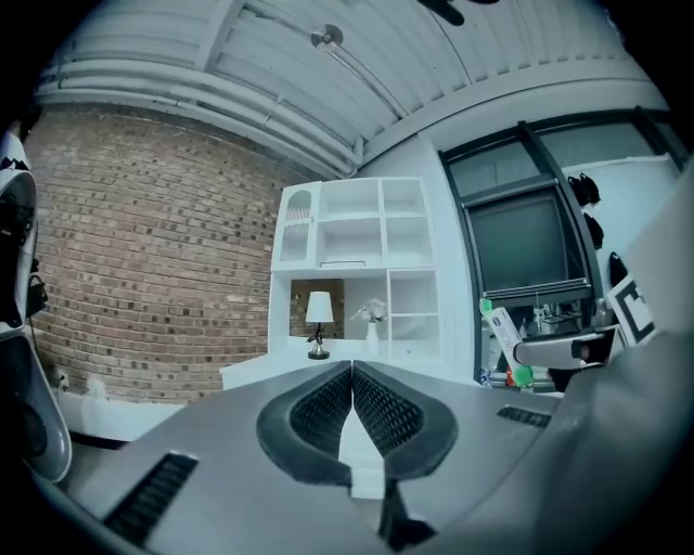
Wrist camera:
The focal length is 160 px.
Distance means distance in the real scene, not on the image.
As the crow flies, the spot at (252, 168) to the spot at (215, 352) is 147.3 centimetres.
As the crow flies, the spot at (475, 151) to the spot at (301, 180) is 177.7 centimetres.
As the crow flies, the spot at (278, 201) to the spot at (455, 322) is 164.0 centimetres.
